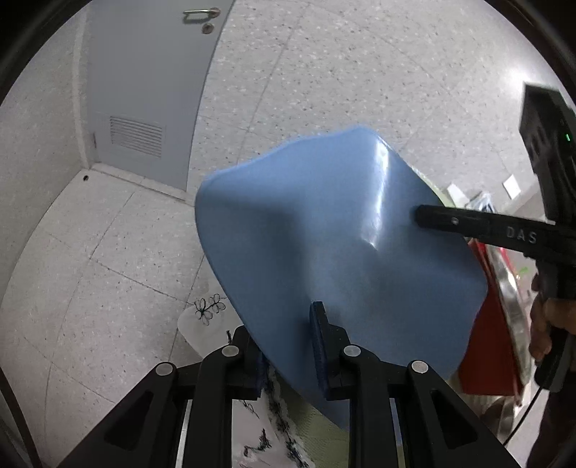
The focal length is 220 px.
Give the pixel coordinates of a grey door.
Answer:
(144,90)

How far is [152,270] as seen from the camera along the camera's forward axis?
3.218 ft

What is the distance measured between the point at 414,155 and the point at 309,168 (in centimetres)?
108.9

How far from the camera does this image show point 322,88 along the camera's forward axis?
782 millimetres

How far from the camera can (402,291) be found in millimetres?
198

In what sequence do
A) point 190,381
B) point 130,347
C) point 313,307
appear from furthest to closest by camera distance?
point 130,347, point 313,307, point 190,381

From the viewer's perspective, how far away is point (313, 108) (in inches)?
34.26

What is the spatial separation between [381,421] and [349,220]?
0.580ft

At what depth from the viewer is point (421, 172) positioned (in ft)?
3.353

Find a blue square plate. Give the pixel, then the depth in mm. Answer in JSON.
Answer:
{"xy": [324, 245], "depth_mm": 191}

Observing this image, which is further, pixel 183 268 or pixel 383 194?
pixel 183 268

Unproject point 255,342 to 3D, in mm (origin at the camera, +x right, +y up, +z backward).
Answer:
(-16, -43, -98)

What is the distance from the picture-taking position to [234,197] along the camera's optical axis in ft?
0.410

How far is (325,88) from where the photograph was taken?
0.780 metres

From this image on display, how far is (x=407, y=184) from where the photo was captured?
204 mm

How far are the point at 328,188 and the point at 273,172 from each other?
0.058m

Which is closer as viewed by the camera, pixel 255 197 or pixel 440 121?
pixel 255 197

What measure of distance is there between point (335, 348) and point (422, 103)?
1.109 meters

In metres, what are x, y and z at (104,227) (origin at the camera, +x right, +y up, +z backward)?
(-1.063, 0.129, -0.961)
